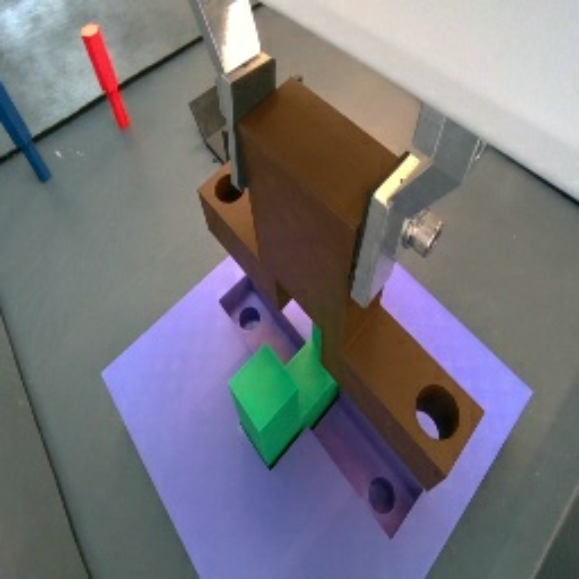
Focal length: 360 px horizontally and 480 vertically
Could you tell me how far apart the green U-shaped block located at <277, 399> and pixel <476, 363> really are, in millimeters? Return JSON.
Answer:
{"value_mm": 160}
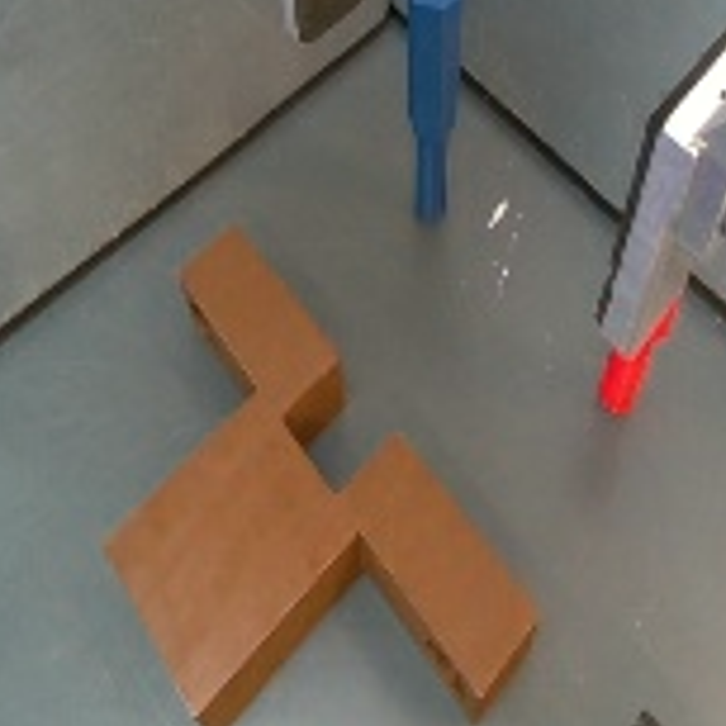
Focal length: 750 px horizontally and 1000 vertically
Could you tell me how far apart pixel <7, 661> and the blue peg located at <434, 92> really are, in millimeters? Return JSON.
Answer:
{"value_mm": 234}
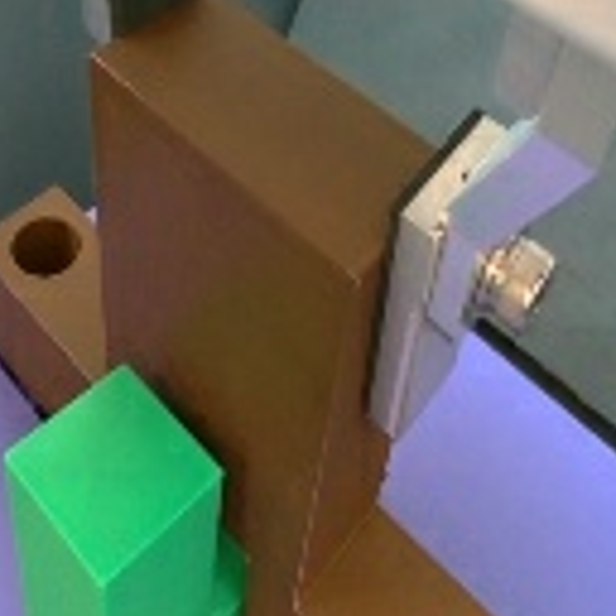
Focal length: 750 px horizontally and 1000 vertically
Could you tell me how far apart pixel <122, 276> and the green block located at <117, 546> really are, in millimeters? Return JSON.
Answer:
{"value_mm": 44}
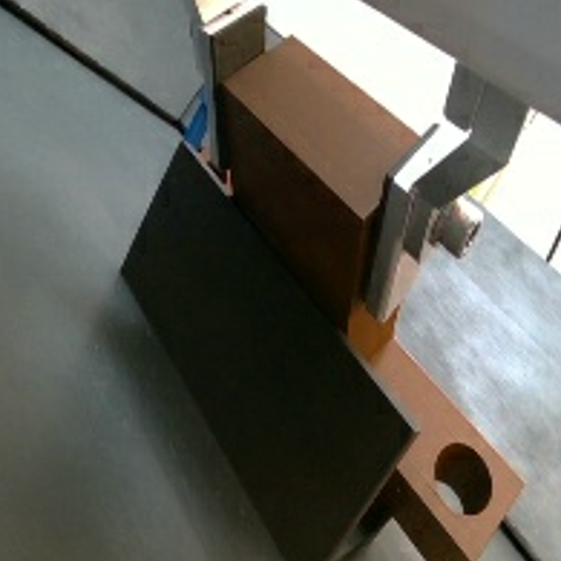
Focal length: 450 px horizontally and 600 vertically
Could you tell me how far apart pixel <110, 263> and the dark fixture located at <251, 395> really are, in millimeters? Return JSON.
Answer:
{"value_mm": 80}
